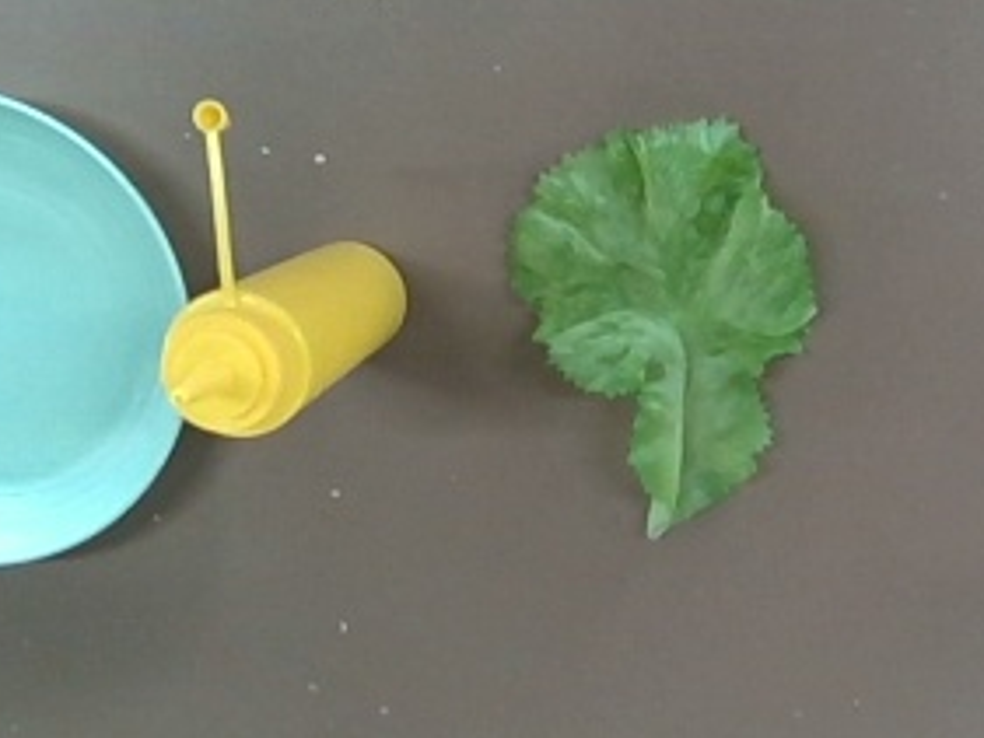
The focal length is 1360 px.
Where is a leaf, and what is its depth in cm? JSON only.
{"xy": [660, 267], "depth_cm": 54.5}
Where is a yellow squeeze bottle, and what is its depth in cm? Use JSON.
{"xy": [278, 334], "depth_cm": 42.1}
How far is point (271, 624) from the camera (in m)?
0.591
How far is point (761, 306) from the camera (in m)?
0.544
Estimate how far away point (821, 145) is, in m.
0.545
